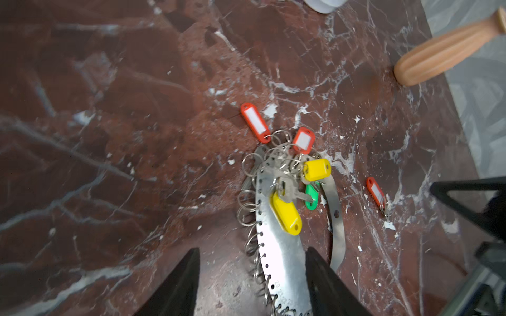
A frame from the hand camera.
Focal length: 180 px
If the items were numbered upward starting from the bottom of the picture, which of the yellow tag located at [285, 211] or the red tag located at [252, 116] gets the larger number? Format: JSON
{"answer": "the red tag"}

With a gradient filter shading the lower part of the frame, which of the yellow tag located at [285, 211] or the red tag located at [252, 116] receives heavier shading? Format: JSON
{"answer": "the yellow tag"}

